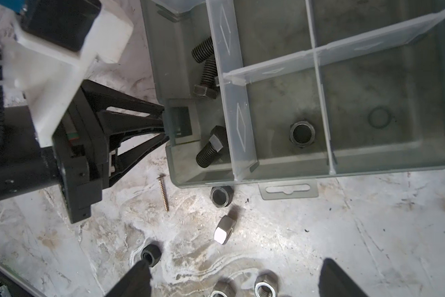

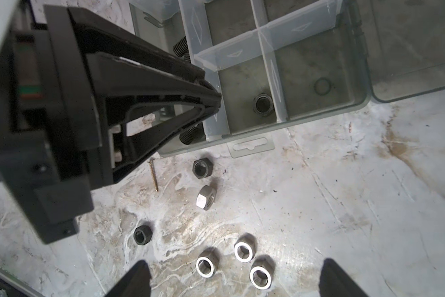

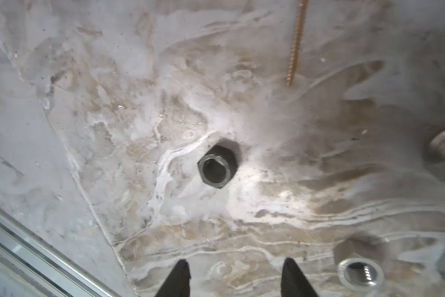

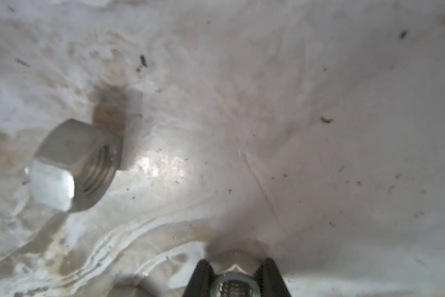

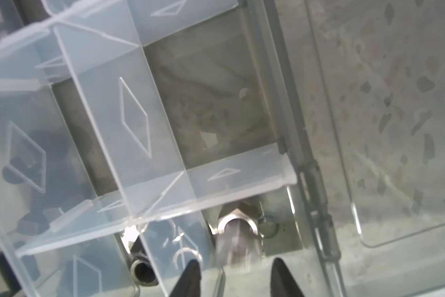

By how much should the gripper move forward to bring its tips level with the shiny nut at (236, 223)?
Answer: Around 4.0 cm.
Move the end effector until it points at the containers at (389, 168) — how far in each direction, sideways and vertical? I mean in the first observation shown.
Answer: Right: 9.4 cm, up: 1.3 cm.
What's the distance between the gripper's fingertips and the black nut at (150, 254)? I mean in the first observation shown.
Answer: Around 21.2 cm.
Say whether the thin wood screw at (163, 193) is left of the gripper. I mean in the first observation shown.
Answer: Yes.
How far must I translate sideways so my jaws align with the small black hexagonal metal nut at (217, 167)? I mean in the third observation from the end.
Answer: Left: 1.0 cm.
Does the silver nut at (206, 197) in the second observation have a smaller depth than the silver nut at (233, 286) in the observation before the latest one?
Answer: No.
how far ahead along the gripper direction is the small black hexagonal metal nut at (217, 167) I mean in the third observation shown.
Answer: Around 5.2 cm.
